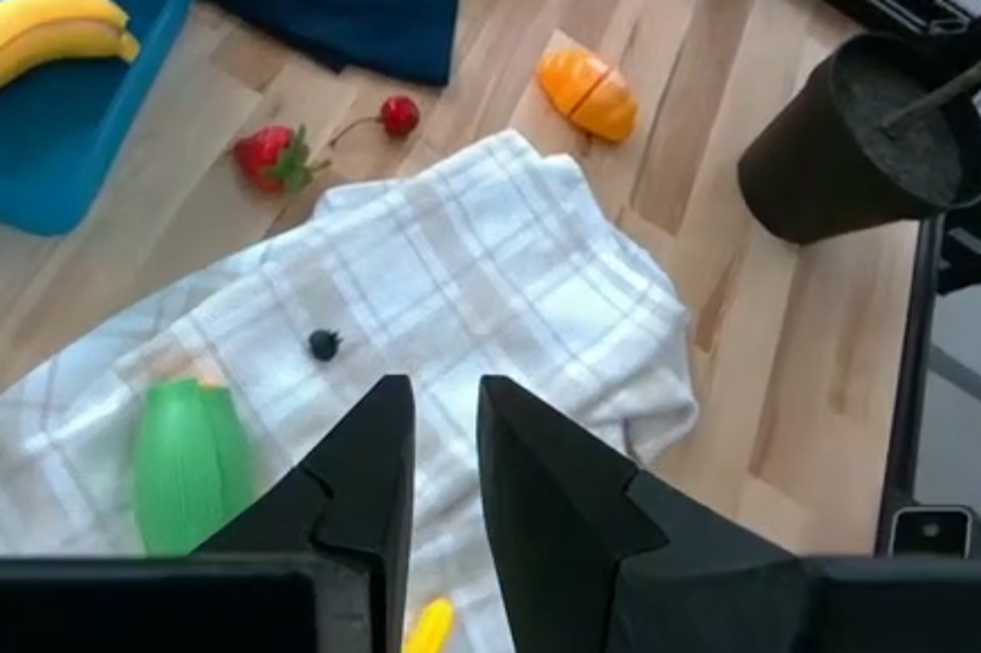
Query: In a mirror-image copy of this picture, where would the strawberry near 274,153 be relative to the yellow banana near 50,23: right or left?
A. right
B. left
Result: B
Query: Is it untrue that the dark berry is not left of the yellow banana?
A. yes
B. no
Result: B
